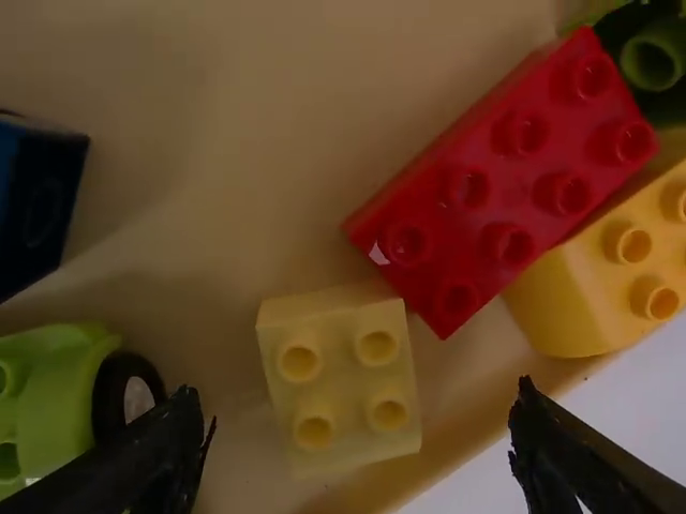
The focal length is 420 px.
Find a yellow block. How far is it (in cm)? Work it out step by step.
Pixel: (334, 345)
Opposite edges: (325, 290), (357, 466)
Size in the image = √((357 − 325)² + (466 − 290)²) = 179 px
Real size ≈ 4.1 cm
Distance = focal length × real size / size in the image = 420 × 4.1 / 179 = 9.6 cm
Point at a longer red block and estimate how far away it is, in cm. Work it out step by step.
Pixel: (555, 138)
Opposite edges: (392, 285), (621, 79)
Size in the image = √((621 − 392)² + (285 − 79)²) = 308 px
Real size ≈ 6.3 cm
Distance = focal length × real size / size in the image = 420 × 6.3 / 308 = 8.6 cm
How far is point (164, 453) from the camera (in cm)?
7.7
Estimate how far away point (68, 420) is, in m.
0.081
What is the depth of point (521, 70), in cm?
9.4
